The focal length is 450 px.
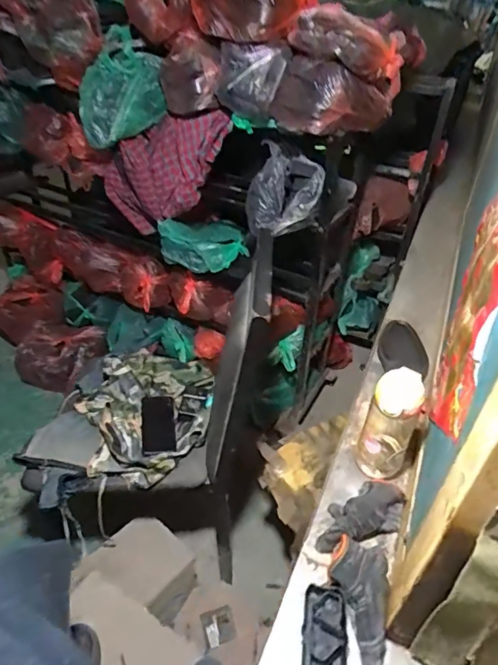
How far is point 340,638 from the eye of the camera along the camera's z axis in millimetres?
531

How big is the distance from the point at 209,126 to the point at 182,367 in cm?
61.6

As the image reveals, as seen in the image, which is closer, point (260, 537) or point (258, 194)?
point (258, 194)

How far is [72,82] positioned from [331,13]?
0.877 meters

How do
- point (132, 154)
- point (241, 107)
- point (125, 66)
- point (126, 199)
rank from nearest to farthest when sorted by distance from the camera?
point (241, 107)
point (125, 66)
point (132, 154)
point (126, 199)

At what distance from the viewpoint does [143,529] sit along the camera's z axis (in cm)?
116.2

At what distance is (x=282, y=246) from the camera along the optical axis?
1.236 m

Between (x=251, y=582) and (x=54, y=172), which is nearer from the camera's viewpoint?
(x=251, y=582)

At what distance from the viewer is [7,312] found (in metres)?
2.087

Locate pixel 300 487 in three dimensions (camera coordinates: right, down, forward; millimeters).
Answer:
(118, 353, 1018)

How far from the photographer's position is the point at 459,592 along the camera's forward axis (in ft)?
1.352

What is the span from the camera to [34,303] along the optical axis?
2.019 meters

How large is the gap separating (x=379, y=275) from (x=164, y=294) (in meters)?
0.843

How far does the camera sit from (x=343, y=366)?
77.07 inches

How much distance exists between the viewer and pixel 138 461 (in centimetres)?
100.0

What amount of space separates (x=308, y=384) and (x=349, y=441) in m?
0.824

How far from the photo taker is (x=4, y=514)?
4.557 ft

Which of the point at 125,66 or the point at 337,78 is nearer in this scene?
the point at 337,78

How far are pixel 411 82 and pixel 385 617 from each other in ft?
4.747

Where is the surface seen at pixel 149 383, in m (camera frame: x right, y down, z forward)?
(-0.255, 0.131, 1.146)

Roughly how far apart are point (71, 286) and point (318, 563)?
165.7cm

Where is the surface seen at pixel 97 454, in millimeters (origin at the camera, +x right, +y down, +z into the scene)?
(-340, 275, 1007)

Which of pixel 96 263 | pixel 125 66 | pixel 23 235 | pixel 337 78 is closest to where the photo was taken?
pixel 337 78
